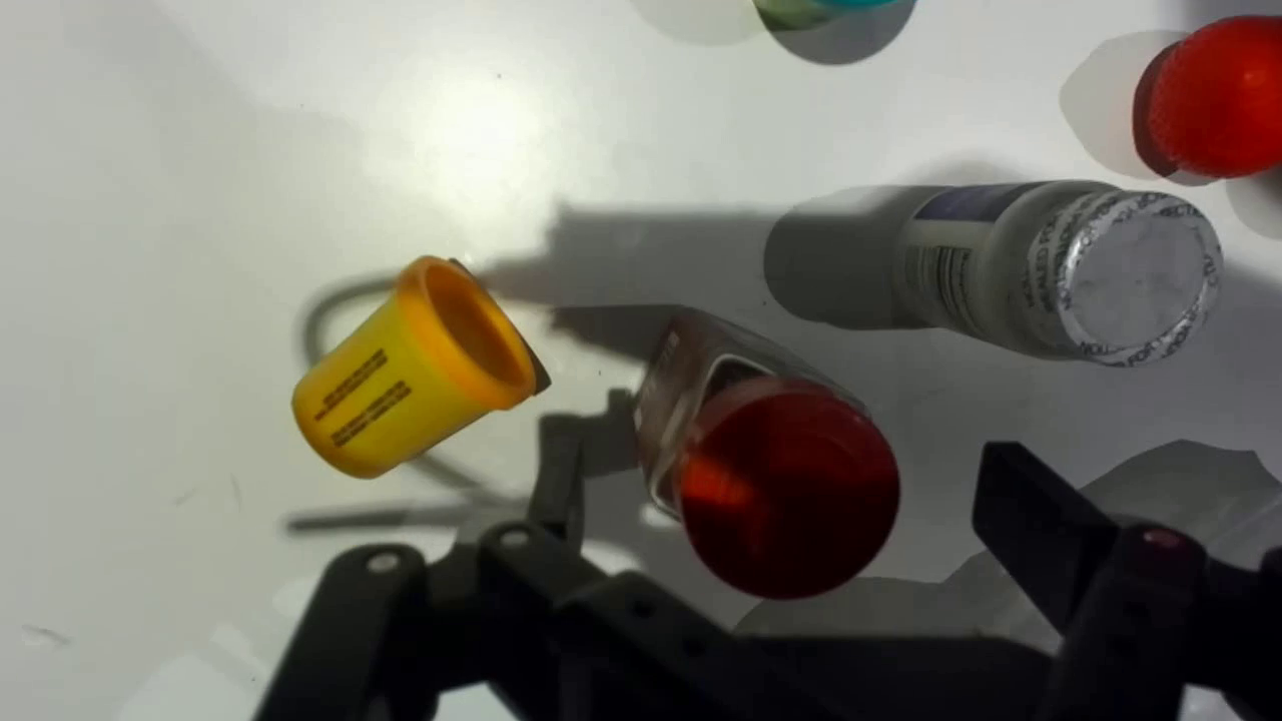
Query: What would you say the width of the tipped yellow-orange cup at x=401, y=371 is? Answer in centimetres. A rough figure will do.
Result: Just about 4 cm.
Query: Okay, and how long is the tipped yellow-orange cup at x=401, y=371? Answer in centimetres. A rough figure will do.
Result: Somewhere around 7 cm.
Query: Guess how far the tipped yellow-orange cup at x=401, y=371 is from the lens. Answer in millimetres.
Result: Depth: 195 mm.
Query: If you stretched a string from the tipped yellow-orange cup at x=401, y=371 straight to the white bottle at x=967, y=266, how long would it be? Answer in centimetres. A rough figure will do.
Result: Around 15 cm.
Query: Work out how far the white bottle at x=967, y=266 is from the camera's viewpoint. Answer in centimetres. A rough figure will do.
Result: Approximately 20 cm.
